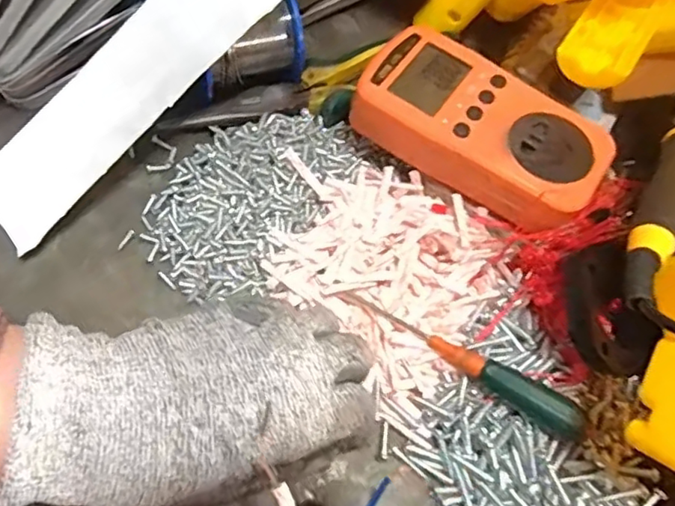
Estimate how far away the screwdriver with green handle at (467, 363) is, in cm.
28.6
